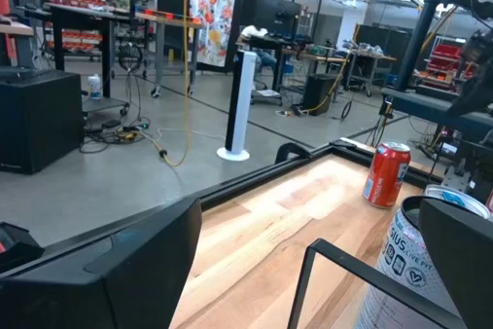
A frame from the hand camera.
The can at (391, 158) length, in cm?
12.9 cm

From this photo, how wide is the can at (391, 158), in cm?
6.5 cm

